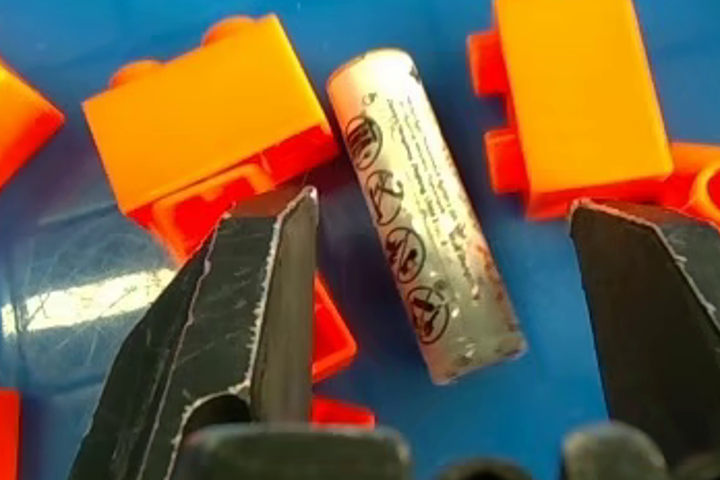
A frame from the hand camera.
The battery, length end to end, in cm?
4.5
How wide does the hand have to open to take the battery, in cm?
1.3
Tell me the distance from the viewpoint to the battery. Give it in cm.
10.7
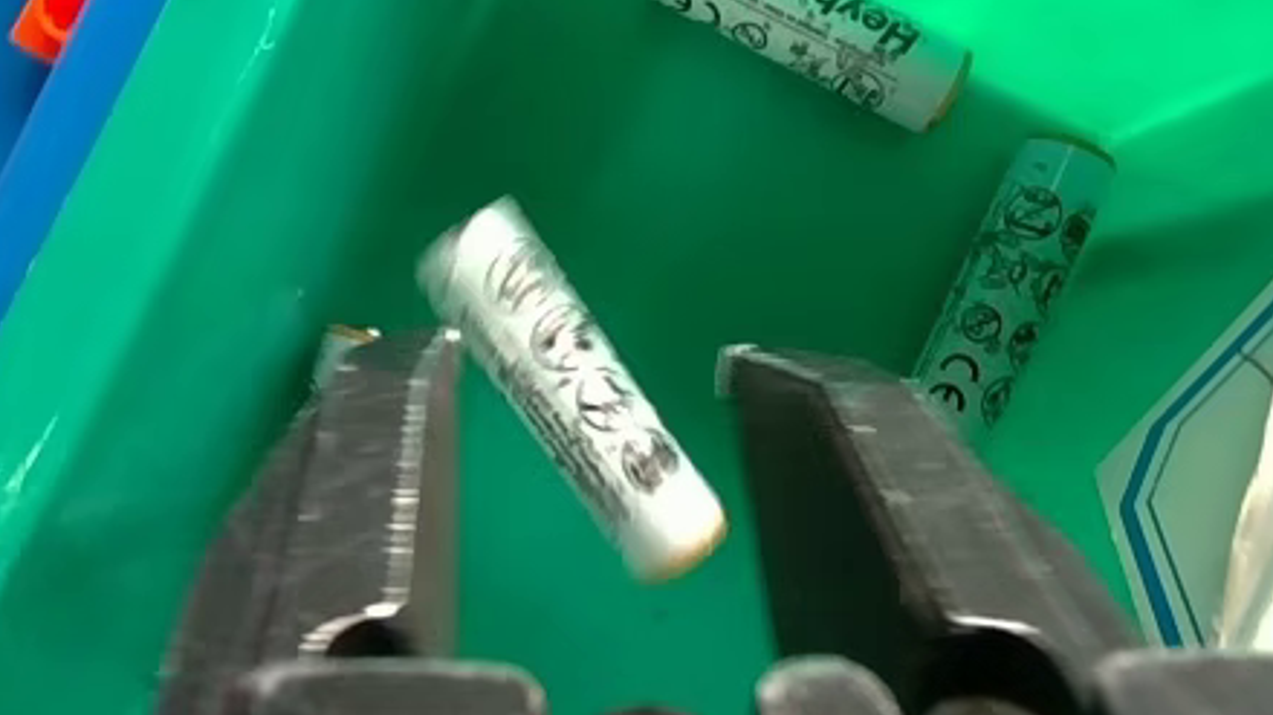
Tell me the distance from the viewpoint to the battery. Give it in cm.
13.3
